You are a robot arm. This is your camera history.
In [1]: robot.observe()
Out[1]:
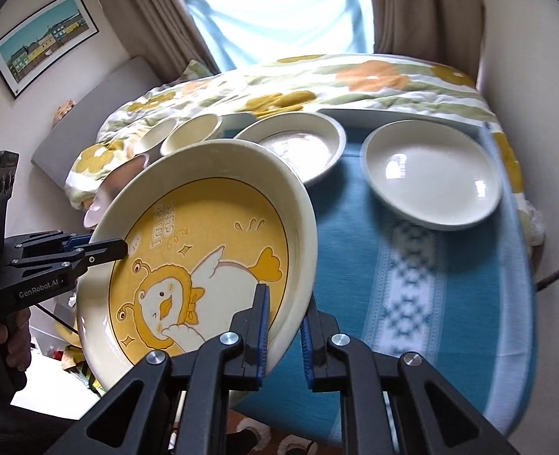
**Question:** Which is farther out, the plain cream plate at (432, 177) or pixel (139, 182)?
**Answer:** It's the plain cream plate at (432, 177).

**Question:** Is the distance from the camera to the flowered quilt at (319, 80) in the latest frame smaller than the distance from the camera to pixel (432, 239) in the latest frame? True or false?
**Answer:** false

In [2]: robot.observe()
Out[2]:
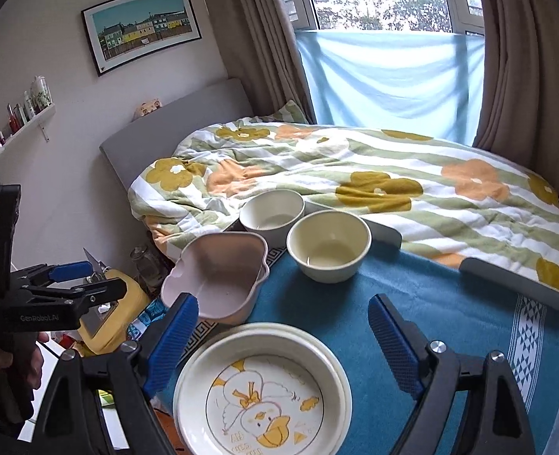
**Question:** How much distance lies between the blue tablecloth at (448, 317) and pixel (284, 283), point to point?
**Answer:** Approximately 0.240 meters.

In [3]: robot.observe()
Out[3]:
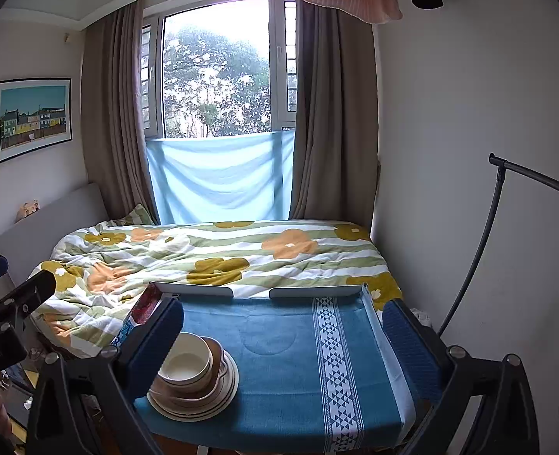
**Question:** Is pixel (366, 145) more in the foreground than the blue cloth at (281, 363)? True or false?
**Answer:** false

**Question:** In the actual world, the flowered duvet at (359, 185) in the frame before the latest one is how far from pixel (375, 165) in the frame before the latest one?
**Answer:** About 0.170 meters.

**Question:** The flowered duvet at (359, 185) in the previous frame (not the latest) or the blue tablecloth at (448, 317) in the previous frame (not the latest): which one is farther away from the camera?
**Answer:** It would be the flowered duvet.

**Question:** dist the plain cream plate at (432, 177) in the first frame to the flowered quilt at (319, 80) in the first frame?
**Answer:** That's roughly 0.766 meters.

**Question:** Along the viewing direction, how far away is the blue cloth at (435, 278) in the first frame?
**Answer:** The depth is 0.191 meters.

